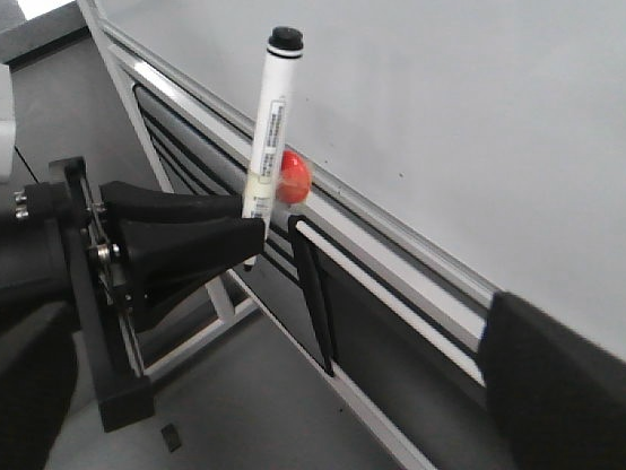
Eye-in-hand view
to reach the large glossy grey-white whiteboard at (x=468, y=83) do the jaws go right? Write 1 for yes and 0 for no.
1
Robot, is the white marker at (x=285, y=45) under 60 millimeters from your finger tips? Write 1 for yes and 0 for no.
0
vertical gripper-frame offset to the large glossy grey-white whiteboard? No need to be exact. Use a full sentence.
In the end effector's frame, the large glossy grey-white whiteboard's up/down displacement from the approach line is 27 millimeters up.
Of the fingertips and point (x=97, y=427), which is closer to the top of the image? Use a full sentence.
The fingertips are nearer the top of the image than point (x=97, y=427).
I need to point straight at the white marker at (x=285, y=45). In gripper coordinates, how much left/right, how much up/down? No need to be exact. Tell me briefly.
The gripper should go 2 millimeters right and 46 millimeters up.
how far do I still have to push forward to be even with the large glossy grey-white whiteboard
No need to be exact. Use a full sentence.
Depth-wise, along the approach, the large glossy grey-white whiteboard lies in front of the fingers by 150 millimeters.
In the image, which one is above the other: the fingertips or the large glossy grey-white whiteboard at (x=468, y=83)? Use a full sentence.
The large glossy grey-white whiteboard at (x=468, y=83) appears above the fingertips in the image.
